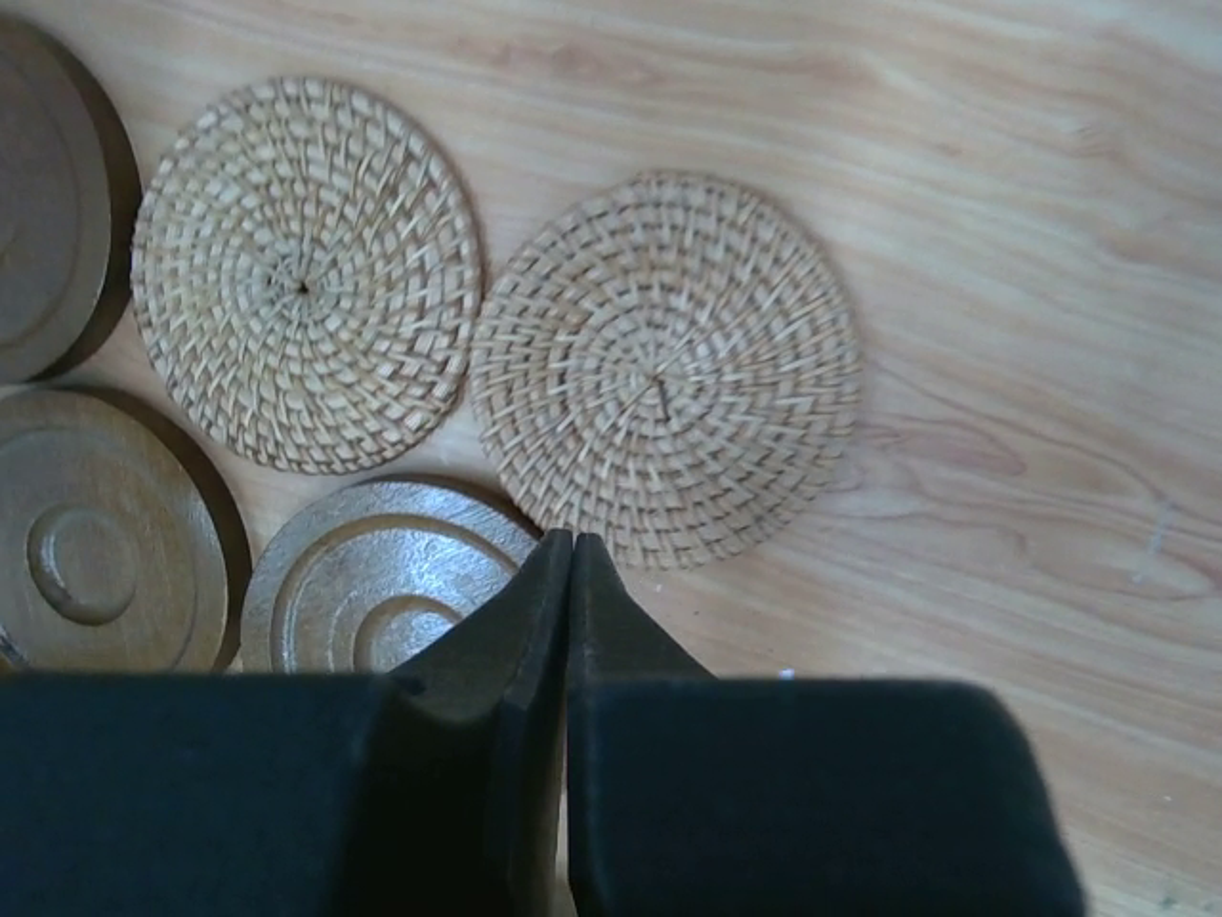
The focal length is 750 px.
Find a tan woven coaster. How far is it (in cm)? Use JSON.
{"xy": [308, 258], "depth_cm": 20.1}
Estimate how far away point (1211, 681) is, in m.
0.178
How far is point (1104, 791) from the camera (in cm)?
18.8
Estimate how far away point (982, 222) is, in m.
0.171
